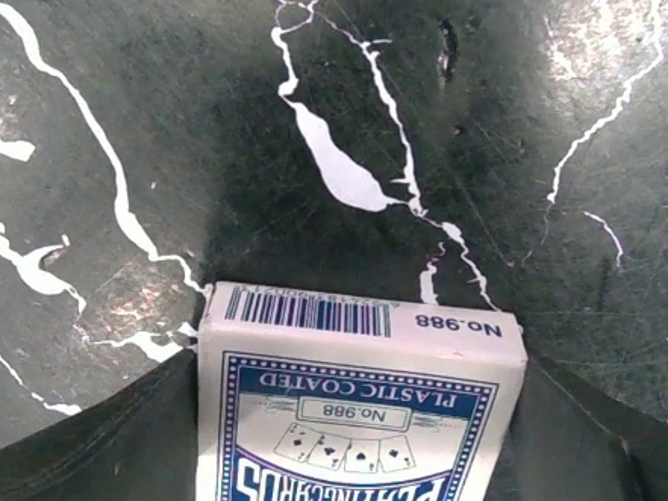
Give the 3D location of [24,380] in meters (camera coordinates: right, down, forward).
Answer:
(-0.073, 0.031, 0.158)

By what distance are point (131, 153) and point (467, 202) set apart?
6.6 centimetres

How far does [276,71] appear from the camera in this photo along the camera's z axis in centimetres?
11.9

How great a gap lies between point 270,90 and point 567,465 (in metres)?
0.081

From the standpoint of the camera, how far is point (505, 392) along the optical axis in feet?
0.425

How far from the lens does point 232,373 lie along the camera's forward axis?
0.129 meters

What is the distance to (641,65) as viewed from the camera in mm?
115

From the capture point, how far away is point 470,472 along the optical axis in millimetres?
141

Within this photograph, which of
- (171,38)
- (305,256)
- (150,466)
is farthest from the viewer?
(305,256)

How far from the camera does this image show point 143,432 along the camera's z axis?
96 mm

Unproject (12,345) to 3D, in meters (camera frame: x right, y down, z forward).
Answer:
(-0.073, 0.022, 0.153)

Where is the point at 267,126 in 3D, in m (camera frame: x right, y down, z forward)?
(-0.012, -0.023, 0.124)

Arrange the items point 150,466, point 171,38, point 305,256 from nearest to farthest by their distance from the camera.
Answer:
point 150,466, point 171,38, point 305,256

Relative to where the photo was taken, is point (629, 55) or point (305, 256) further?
point (305, 256)

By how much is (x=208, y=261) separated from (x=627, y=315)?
0.092 m

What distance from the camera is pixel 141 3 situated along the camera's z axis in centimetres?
11.5

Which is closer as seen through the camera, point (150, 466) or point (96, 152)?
point (150, 466)

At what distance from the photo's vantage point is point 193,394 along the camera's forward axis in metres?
0.120

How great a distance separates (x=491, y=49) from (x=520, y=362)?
0.059m

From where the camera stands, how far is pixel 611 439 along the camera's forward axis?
0.086m

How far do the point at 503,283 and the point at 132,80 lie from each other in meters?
0.084

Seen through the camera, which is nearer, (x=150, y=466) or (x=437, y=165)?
(x=150, y=466)
